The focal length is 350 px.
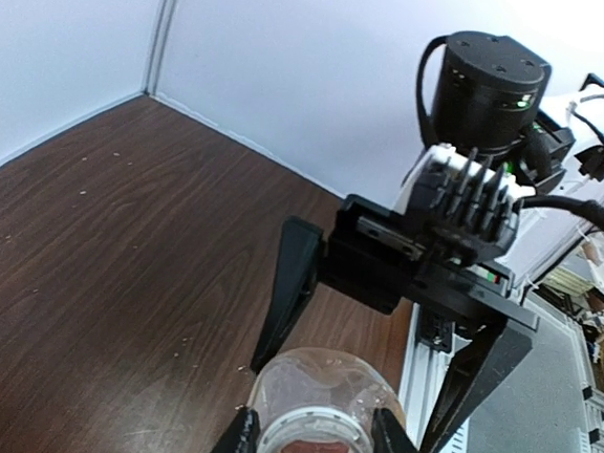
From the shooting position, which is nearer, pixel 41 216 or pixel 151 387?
pixel 151 387

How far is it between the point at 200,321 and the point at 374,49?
53.3 cm

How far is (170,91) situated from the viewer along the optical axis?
2.508ft

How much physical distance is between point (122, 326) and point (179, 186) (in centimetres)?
26.8

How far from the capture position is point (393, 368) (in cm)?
45.4

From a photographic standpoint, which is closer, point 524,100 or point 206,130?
point 524,100

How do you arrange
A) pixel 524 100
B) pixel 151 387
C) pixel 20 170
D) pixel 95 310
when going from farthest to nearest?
pixel 20 170, pixel 95 310, pixel 151 387, pixel 524 100

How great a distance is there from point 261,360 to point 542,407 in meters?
0.63

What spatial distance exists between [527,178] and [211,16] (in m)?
0.69

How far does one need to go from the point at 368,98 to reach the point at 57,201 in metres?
0.56

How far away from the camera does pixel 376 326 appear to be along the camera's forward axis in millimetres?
501

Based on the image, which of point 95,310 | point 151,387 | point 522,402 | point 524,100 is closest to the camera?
point 524,100

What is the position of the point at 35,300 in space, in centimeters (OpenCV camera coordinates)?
(-31.4, 8.2, 32.7)

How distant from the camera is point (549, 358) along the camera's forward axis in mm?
595

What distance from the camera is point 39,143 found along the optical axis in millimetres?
495

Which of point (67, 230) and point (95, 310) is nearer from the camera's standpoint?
point (95, 310)

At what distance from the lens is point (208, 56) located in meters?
0.69

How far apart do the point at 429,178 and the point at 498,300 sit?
0.267 ft

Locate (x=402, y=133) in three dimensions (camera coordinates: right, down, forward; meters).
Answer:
(0.191, -0.179, 0.644)

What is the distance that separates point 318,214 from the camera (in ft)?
2.09

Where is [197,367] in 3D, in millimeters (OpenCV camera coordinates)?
(-117, 155, 359)

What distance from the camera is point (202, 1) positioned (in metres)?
0.62

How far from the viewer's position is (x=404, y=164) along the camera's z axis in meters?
0.67
